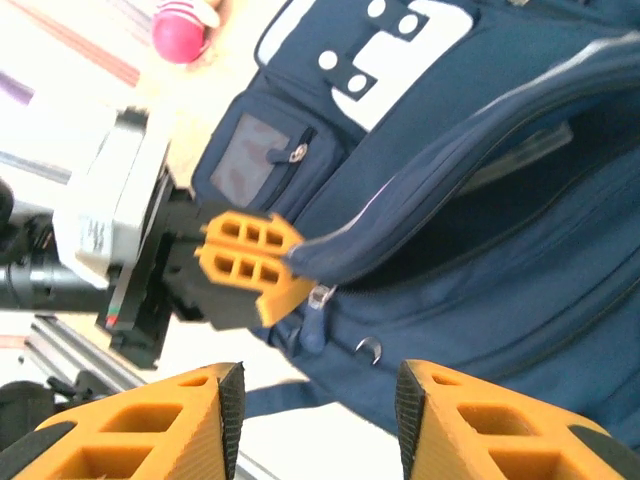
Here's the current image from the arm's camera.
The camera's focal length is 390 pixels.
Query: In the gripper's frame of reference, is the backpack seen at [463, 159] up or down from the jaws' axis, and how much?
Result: Up 3.2 cm
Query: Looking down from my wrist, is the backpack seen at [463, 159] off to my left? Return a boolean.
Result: False
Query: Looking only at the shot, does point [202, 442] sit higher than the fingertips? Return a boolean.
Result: False
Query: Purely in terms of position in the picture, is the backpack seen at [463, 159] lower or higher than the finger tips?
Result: Higher
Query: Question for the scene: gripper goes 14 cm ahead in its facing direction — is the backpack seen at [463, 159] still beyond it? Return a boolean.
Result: False
